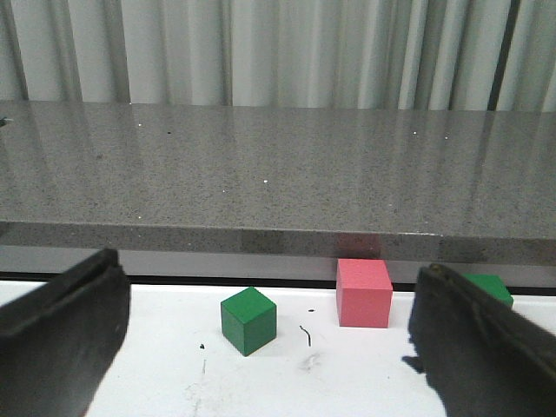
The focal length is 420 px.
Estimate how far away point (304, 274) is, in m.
0.59
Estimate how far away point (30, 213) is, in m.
0.59
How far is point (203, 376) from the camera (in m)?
0.46
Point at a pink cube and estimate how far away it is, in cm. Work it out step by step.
Position in the image: (363, 284)
Edges: (364, 260), (364, 327)
Size in pixels = 327 - 260 = 67 px
Actual size ≈ 8.2 cm
Distance = focal length · actual size / size in pixels = 420 · 8.2 / 67 = 51.4 cm
